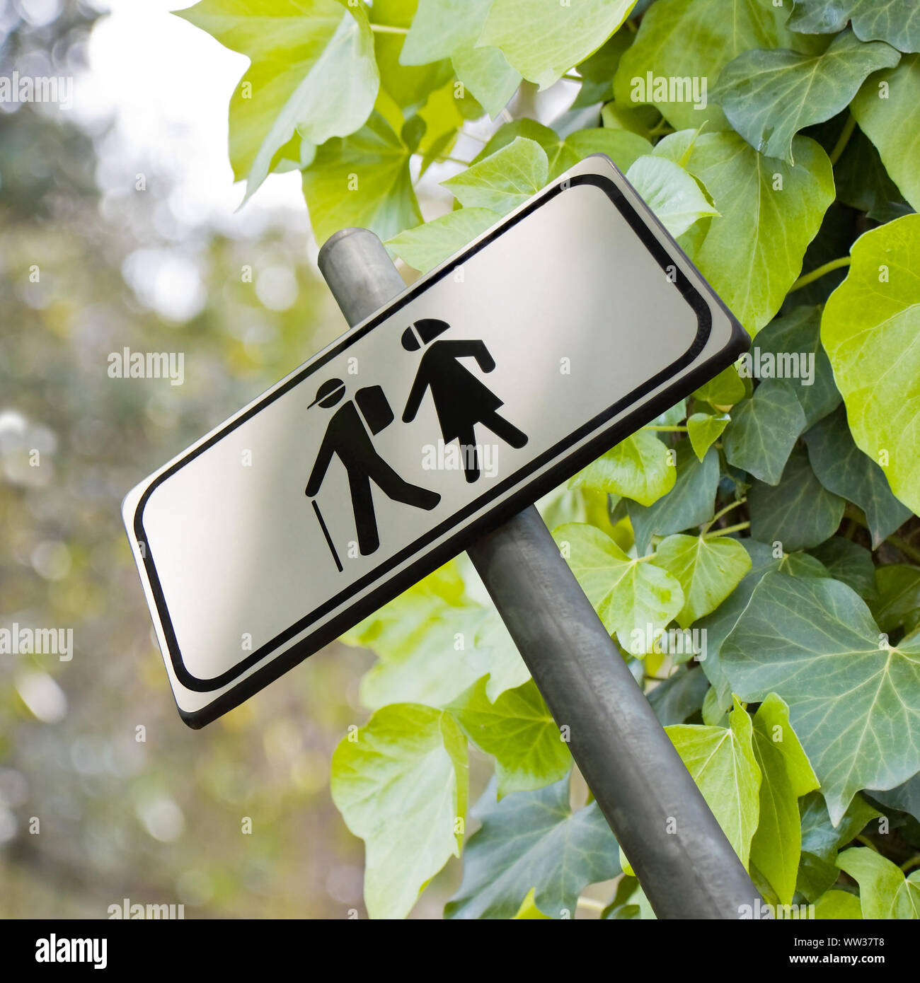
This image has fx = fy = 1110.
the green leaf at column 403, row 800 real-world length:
13.0 centimeters
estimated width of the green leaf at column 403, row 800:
8.1 centimeters
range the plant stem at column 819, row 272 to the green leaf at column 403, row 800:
39.3 centimeters
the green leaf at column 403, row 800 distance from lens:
68.1 centimeters
